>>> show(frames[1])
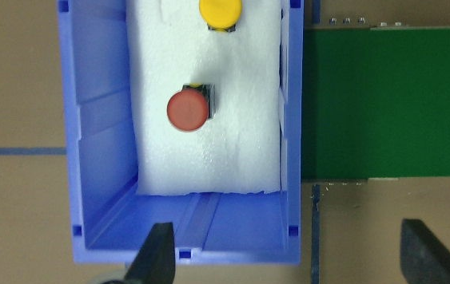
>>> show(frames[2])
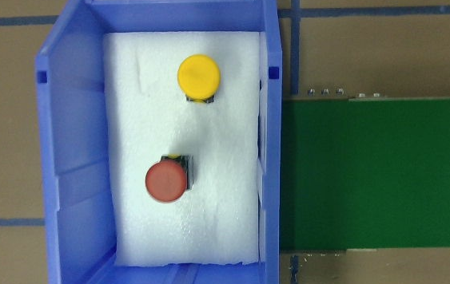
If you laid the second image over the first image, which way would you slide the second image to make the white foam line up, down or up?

up

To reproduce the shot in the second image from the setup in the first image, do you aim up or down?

up

